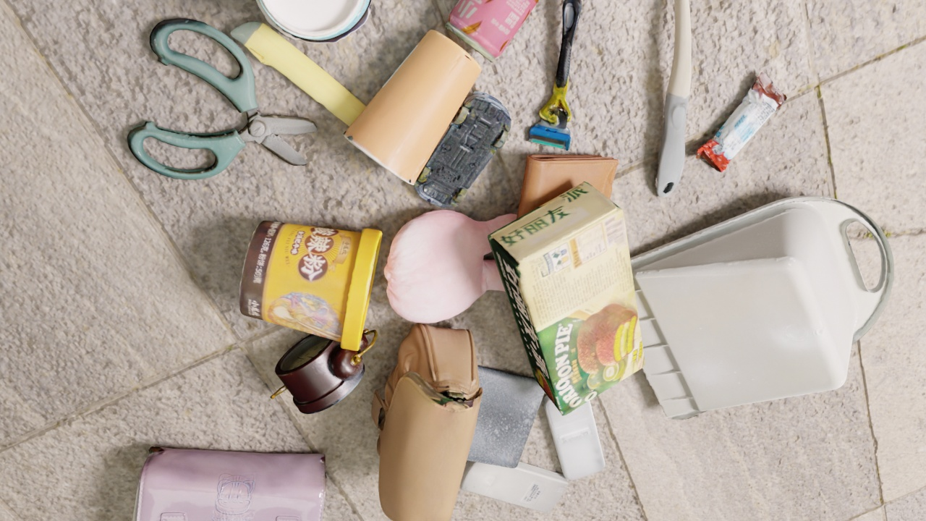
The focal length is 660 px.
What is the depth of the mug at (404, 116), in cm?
60.0
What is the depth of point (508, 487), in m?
0.831
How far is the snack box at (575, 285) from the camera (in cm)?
67.5
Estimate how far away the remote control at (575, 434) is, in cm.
82.2
